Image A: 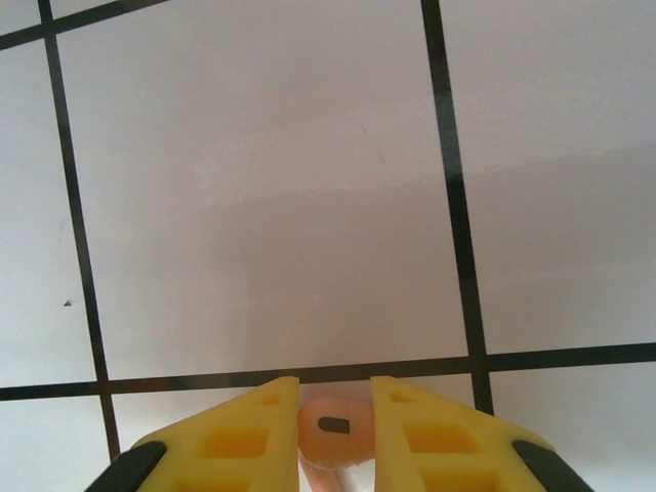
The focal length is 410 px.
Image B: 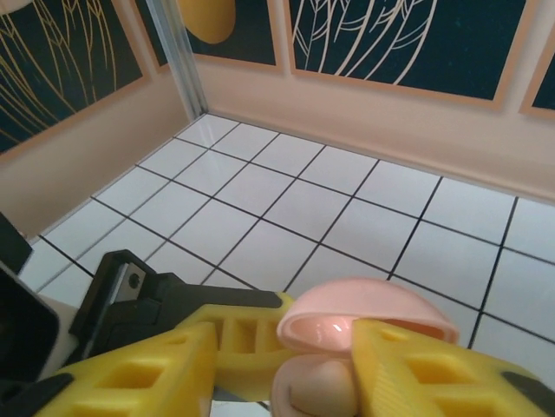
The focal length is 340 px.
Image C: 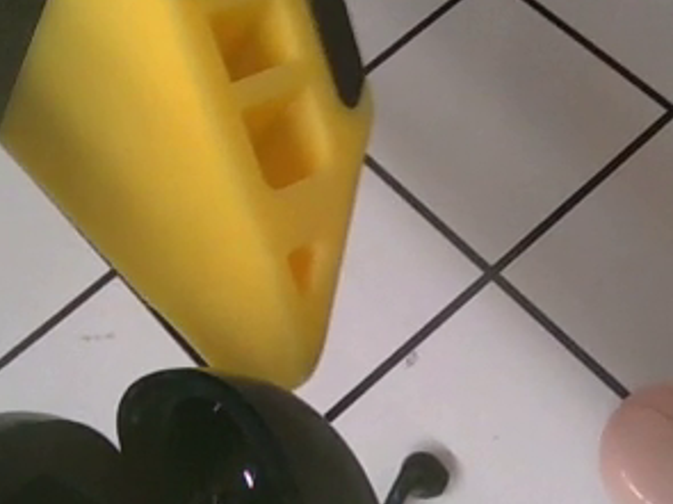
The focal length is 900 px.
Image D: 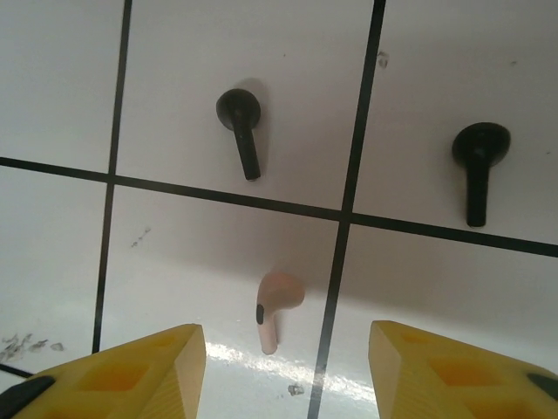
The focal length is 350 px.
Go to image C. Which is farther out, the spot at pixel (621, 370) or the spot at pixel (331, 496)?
the spot at pixel (621, 370)
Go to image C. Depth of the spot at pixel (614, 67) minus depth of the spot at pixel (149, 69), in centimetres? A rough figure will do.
27 cm
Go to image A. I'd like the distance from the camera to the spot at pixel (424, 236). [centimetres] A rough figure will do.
9 cm
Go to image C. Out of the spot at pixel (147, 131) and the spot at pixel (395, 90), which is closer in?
the spot at pixel (147, 131)
